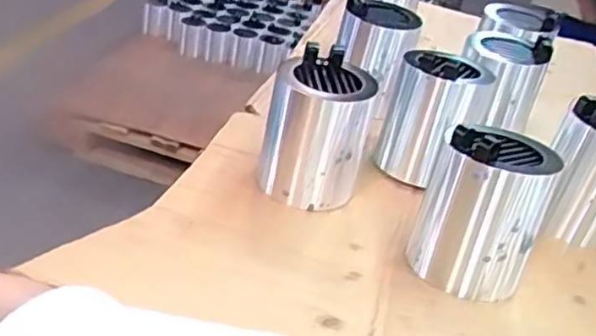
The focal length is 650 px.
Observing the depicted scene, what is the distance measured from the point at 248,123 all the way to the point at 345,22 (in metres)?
0.16

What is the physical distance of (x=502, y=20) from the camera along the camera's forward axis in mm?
801

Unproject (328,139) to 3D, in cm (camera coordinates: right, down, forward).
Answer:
(2.5, -2.4, 55.4)

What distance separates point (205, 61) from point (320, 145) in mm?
1811

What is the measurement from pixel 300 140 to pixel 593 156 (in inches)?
9.91

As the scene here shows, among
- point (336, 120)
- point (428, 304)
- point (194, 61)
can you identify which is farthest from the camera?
point (194, 61)

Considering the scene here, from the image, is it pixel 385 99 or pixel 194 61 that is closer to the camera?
pixel 385 99

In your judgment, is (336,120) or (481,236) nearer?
(481,236)

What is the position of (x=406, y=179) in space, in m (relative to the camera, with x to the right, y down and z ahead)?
(0.106, 0.011, 0.652)

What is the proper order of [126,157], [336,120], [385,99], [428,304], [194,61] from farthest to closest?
[194,61]
[126,157]
[385,99]
[336,120]
[428,304]

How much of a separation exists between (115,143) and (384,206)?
1.45m

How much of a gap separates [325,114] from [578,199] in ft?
0.81

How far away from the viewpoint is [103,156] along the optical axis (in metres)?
1.99

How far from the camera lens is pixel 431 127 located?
2.047ft

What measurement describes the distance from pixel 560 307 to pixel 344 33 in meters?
0.38

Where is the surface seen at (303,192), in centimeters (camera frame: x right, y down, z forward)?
(0.5, 2.2, 57.5)

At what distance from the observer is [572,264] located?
1.940 feet

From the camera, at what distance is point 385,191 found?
657 millimetres

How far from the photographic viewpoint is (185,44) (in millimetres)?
2391

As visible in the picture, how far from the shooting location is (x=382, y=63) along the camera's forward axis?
749 mm

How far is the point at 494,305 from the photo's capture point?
1.641 feet

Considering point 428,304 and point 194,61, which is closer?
point 428,304

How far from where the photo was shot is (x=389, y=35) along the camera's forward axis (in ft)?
2.40
